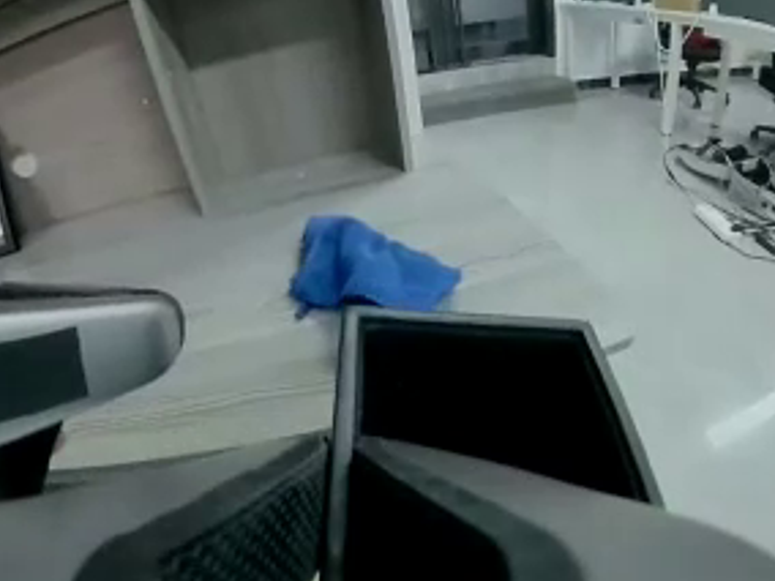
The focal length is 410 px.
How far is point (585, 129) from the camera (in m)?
2.364
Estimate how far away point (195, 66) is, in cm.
51.4
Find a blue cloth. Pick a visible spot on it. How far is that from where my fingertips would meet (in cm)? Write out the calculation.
Where the fingertips would meet: pixel (318, 432), depth ≈ 10.7 cm
Blue cloth: pixel (353, 263), depth ≈ 28.4 cm
Forward = object depth - fingertip depth = 28.4 - 10.7 = 17.7 cm
Right of the fingertips ≈ 1.4 cm
Down from the fingertips ≈ -3.6 cm
Total distance = sqrt(forward^2 + right^2 + down^2) = sqrt(17.7^2 + 1.4^2 + (-3.6)^2) = 18.1 cm
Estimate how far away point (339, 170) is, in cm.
53.8
